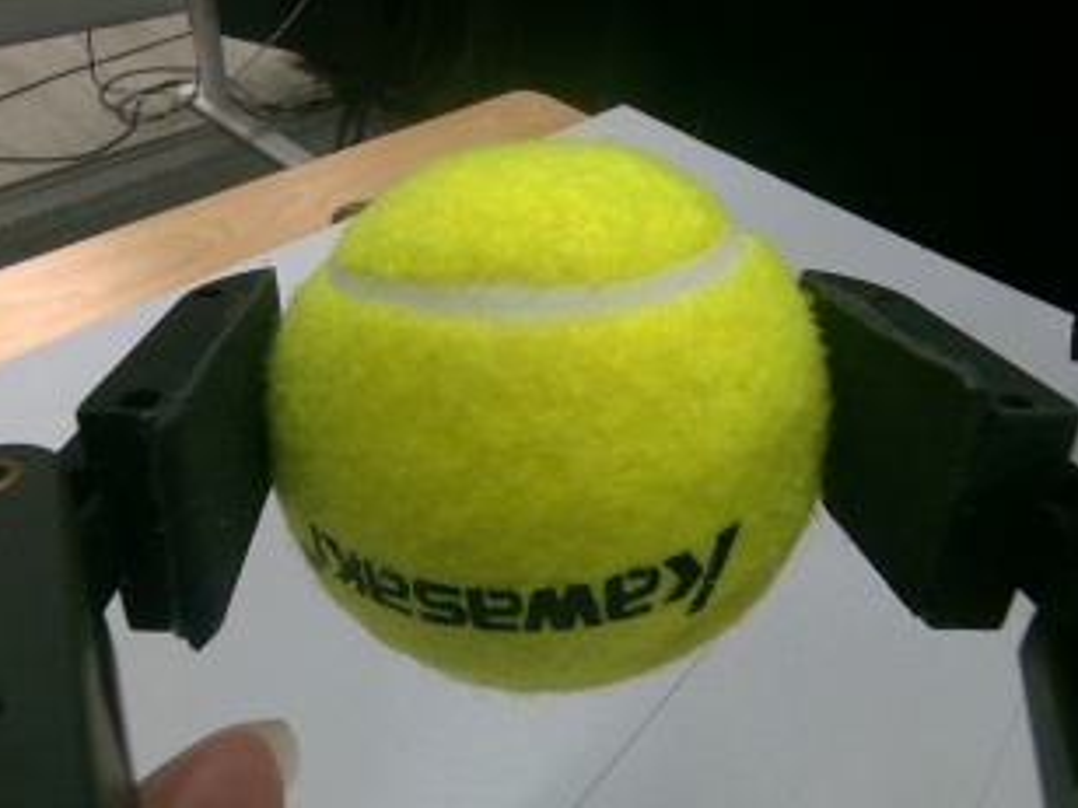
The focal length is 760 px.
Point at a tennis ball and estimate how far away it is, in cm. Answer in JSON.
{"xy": [551, 376], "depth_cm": 7.8}
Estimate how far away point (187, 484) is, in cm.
7.9
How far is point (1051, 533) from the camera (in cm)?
7.5
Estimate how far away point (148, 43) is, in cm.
216.4
